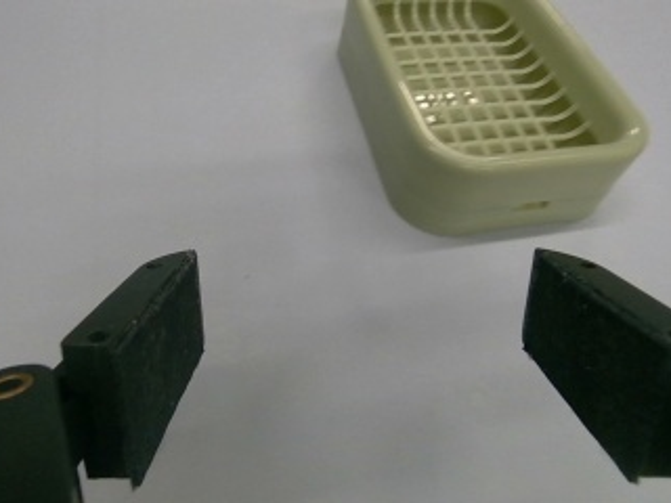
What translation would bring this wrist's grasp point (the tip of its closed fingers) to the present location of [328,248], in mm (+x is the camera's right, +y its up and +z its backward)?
(-7, 9, -41)

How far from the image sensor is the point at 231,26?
0.709ft

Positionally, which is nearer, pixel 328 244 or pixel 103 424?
pixel 103 424

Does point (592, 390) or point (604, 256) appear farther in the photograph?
point (604, 256)

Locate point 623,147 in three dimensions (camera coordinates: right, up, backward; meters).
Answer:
(0.095, 0.034, -0.153)

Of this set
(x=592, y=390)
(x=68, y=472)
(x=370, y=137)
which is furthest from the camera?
(x=370, y=137)

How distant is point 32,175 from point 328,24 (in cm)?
15.2

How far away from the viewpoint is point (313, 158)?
6.93 inches

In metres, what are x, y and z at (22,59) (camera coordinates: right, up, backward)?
(-0.134, 0.082, -0.187)

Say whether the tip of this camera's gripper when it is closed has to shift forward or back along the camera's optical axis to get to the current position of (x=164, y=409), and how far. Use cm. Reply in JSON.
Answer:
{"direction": "back", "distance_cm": 3.6}

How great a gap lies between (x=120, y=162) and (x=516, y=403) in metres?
0.15

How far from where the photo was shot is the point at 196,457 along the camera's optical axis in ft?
0.38

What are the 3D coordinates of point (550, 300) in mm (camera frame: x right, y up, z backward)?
(42, -10, -92)

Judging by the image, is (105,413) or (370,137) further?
(370,137)

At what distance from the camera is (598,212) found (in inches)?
7.01

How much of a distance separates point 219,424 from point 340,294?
0.05m

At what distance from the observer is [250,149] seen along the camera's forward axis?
6.88 inches

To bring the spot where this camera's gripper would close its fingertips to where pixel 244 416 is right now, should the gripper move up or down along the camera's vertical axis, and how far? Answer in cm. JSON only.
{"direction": "down", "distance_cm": 3.7}

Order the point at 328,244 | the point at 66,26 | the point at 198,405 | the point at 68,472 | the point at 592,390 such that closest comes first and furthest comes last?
the point at 68,472 → the point at 592,390 → the point at 198,405 → the point at 328,244 → the point at 66,26

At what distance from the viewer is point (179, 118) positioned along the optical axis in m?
0.18

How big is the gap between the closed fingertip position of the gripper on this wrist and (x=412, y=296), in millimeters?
41

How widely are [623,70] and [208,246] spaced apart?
8.81 inches

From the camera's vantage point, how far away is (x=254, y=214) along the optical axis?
0.16m

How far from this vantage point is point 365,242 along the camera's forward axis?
158 mm

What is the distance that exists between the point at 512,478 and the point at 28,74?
22.9 cm

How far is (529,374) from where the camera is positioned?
5.48 inches

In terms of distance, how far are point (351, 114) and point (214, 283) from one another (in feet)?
0.31
